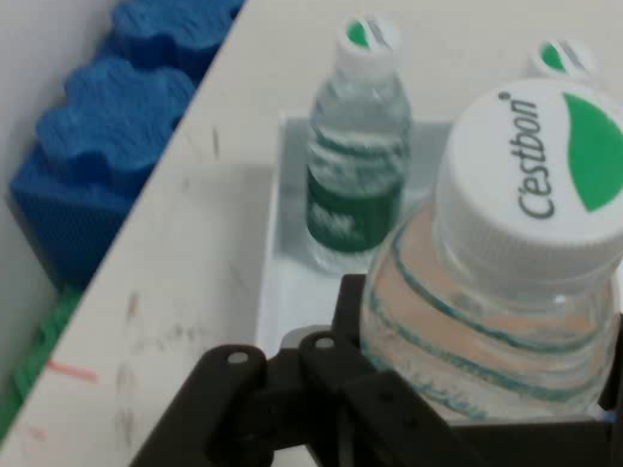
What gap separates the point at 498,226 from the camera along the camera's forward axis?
0.116 meters

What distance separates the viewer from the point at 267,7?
0.655 metres

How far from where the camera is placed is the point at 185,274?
0.487 meters

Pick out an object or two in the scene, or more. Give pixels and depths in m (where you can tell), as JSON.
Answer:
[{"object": "cap", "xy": [566, 58], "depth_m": 0.335}, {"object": "held bottle", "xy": [516, 283]}]

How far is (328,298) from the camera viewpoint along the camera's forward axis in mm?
477

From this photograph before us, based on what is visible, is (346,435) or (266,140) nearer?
(346,435)

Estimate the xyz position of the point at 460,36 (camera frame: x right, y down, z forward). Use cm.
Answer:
(13.2, -17.4, 63.5)

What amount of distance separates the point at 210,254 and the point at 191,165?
3.26 inches

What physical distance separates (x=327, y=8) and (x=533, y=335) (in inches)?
22.37

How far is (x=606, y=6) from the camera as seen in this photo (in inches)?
26.05

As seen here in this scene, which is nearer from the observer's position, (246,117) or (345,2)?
(246,117)

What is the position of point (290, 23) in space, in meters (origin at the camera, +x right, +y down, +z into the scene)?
(-0.019, -0.187, 0.643)

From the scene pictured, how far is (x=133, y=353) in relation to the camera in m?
0.453

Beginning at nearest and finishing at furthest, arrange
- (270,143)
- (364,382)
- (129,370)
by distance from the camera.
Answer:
(364,382), (129,370), (270,143)

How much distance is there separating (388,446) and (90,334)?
0.390 meters

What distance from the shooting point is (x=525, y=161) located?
122mm

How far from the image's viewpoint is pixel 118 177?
1.941 ft

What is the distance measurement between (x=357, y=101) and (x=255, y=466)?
0.249m
